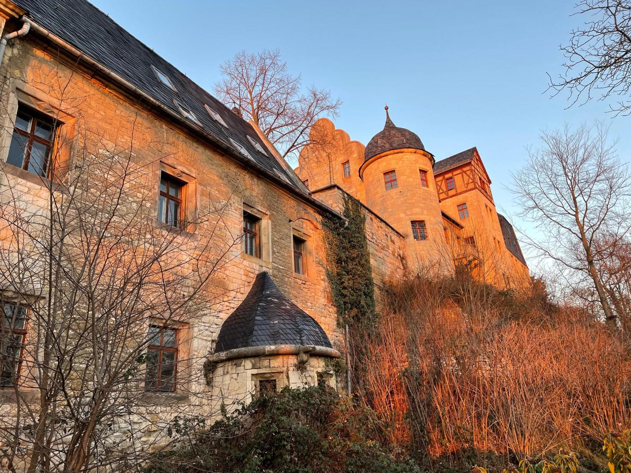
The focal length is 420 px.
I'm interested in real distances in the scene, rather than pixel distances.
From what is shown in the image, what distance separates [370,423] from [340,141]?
73.1 feet

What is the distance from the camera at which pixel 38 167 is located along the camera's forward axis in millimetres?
5941

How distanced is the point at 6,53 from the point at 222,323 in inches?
208

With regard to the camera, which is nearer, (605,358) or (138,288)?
(138,288)

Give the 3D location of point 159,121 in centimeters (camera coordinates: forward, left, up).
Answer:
(794, 293, 217)

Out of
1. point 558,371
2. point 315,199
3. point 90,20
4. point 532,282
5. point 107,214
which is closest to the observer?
point 107,214

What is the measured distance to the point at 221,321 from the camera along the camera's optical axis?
7.87 m

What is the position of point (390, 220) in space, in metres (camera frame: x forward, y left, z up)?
(19.00, -3.36, 0.70)

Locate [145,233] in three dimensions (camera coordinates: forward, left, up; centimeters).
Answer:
(383, 154, 3)

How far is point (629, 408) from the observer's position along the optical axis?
766 centimetres

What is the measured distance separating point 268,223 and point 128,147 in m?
3.63

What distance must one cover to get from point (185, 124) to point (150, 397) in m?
5.93

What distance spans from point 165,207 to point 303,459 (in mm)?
4964

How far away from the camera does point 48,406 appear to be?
2.98 m

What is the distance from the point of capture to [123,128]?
7.23 m

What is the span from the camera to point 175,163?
26.2ft

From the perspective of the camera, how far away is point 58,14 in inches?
306

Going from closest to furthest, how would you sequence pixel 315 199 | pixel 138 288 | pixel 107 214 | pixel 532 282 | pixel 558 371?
pixel 138 288
pixel 107 214
pixel 558 371
pixel 315 199
pixel 532 282

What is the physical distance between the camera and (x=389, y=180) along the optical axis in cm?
2000

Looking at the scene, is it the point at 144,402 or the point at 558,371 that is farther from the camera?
the point at 558,371

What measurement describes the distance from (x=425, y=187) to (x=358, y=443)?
51.6ft

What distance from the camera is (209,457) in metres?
4.47
